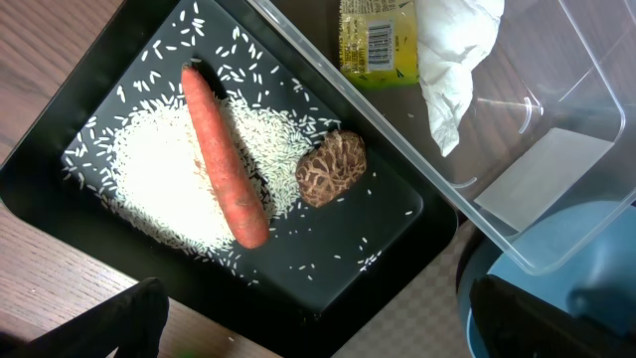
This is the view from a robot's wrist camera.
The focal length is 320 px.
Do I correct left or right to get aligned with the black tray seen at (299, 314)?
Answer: left
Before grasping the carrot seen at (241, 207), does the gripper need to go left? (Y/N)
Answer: Y
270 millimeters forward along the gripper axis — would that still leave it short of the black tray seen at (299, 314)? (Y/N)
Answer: N
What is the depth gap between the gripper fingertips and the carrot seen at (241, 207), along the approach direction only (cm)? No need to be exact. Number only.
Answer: 13
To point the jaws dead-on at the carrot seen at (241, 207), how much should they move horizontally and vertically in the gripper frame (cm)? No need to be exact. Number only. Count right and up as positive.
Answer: [-6, -5]
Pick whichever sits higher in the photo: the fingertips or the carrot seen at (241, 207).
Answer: the carrot seen at (241, 207)
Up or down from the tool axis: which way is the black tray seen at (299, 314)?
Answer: down
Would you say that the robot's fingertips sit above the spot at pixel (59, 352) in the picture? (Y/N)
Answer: Y
